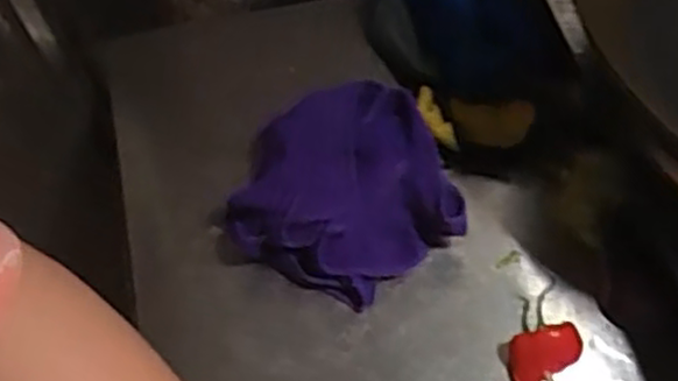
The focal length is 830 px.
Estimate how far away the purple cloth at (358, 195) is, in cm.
59.1
